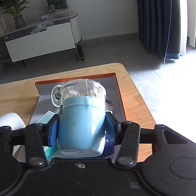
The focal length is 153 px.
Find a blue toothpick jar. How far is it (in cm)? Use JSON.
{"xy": [81, 121], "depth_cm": 11.0}
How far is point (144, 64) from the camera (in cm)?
124.4
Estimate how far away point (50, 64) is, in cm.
155.4
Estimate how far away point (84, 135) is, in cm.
10.5
